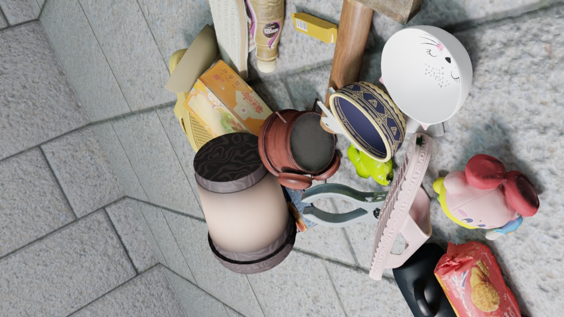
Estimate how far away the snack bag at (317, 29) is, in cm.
74.5
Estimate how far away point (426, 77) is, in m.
0.559
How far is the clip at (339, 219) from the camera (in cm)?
78.4
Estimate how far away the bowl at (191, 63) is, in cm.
100.8
